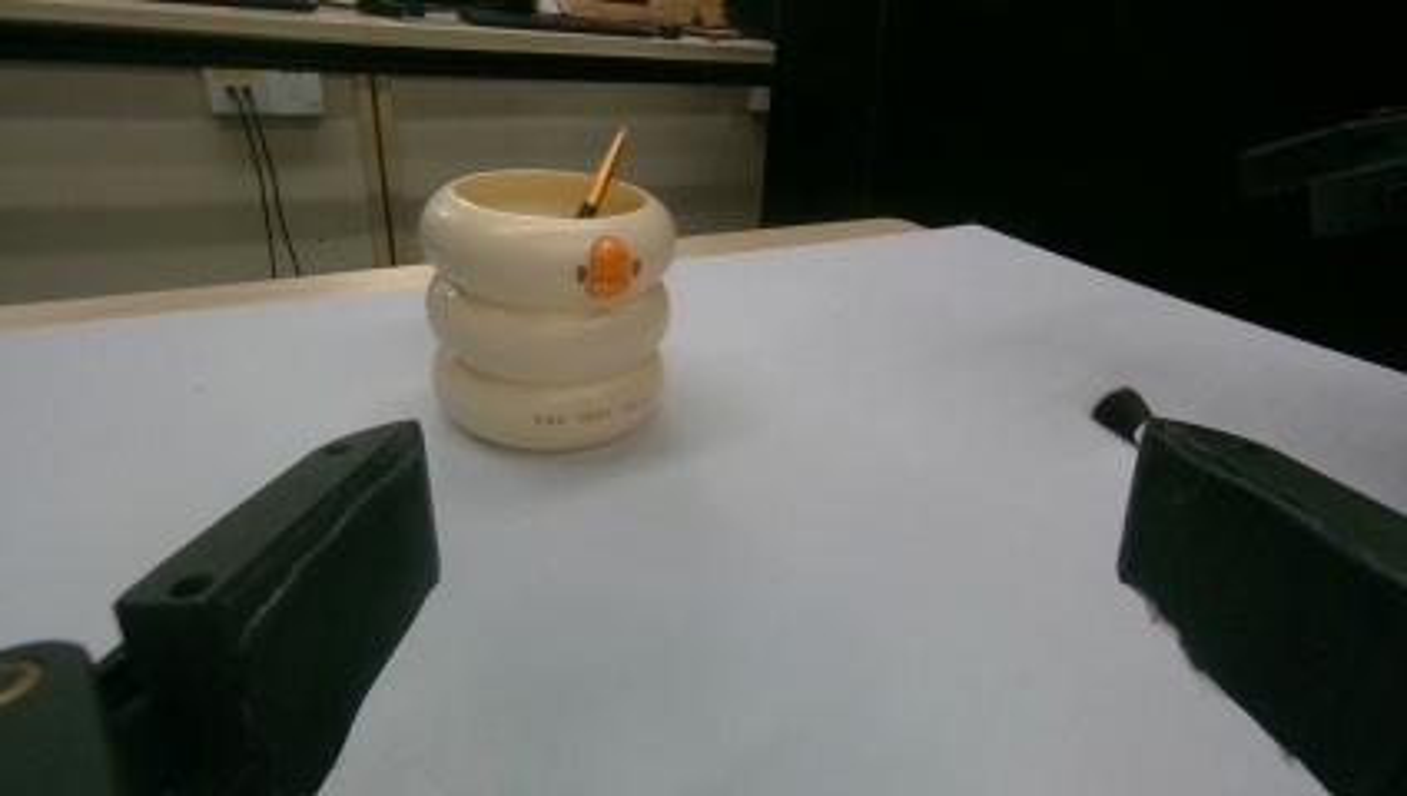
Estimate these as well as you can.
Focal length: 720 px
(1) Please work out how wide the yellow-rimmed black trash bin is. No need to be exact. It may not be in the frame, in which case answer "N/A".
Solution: N/A
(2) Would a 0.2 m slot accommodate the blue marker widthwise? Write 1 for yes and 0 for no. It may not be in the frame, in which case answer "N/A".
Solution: N/A
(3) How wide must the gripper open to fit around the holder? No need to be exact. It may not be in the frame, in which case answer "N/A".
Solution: About 0.09 m
